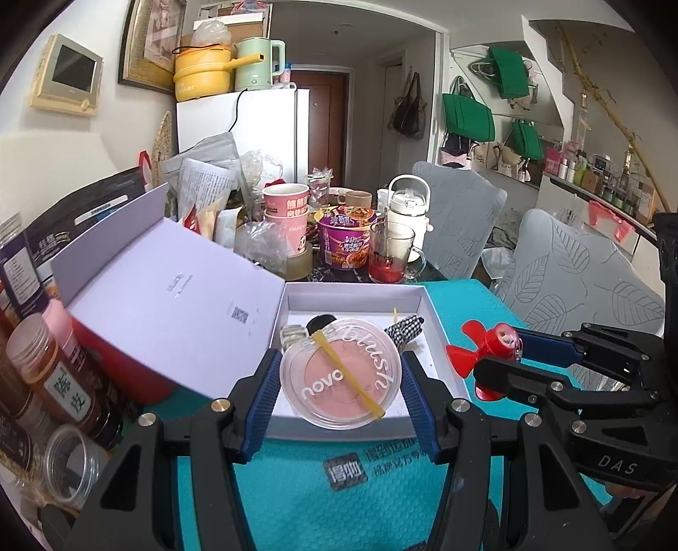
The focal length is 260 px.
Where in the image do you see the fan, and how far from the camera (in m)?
(470, 354), 0.123 m

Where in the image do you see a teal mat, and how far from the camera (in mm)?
(339,500), 192 mm

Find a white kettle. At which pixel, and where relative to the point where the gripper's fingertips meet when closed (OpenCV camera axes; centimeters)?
(409, 208), offset (15.1, -20.0, 38.5)

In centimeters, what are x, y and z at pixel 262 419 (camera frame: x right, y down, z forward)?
(-2.7, 4.8, 8.2)

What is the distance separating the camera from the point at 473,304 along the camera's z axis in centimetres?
44.5

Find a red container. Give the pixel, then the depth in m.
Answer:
(123, 369), 0.211 m

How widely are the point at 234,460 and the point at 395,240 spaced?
42.4cm

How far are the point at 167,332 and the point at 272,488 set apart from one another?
7.44 inches

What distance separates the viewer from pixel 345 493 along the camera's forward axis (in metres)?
0.198

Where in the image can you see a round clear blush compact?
[339,382]

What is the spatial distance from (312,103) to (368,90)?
88.4cm

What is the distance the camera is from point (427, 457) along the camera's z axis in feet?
0.751

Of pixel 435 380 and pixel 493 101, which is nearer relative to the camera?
pixel 435 380

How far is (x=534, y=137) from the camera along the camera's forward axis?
5.167 ft

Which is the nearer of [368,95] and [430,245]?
[430,245]

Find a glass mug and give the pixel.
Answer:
(390, 254)

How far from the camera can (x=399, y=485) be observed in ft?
0.670

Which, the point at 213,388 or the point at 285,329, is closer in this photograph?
the point at 213,388

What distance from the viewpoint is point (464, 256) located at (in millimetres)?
722

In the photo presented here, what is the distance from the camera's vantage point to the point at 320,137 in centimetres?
343.7

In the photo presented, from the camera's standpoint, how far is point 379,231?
514mm

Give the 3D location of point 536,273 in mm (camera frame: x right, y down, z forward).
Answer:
(454, -30, 467)

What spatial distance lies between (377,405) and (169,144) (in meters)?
0.786
